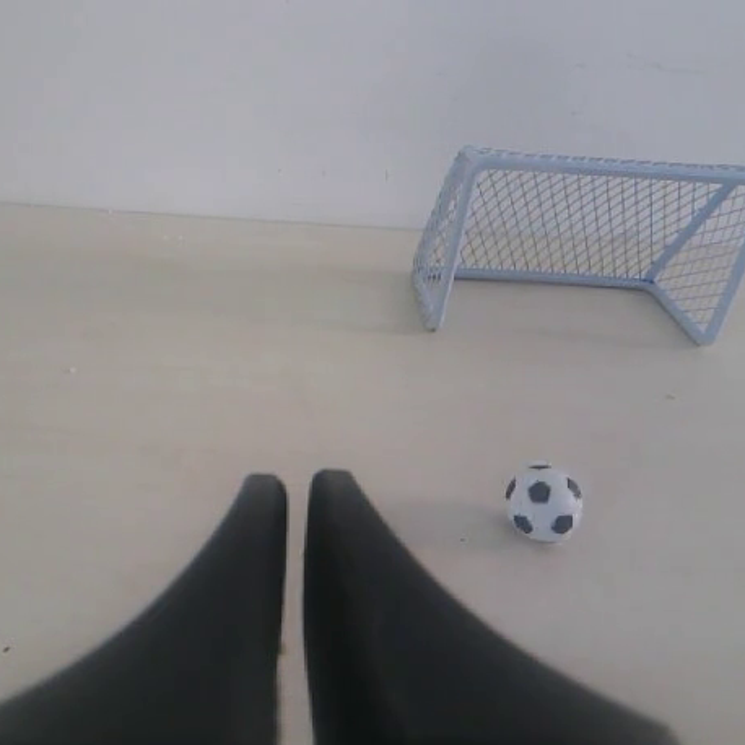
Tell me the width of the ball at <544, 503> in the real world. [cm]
~3.4 centimetres

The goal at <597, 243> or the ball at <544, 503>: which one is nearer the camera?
the ball

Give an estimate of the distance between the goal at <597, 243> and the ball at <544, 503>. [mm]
~348 millimetres

